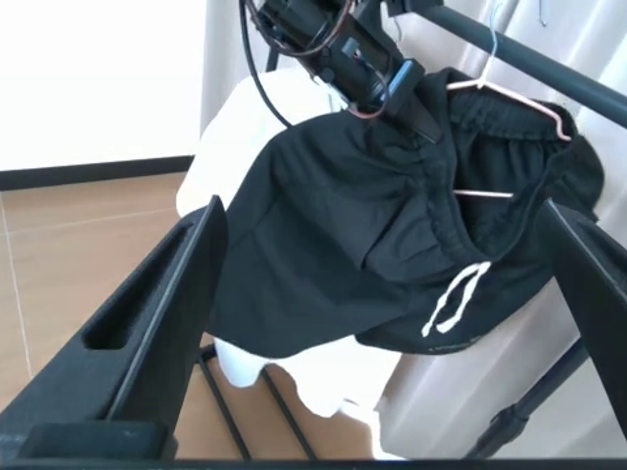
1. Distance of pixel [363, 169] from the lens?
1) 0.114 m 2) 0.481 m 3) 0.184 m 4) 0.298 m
2) 0.481 m
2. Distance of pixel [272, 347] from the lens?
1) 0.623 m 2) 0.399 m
1) 0.623 m
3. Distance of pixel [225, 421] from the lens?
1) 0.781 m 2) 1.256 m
2) 1.256 m
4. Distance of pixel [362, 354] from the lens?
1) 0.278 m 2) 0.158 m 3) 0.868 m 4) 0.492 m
3) 0.868 m
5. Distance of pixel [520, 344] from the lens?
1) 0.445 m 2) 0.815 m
2) 0.815 m
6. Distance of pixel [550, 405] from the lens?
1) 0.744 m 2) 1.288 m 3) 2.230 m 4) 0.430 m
1) 0.744 m
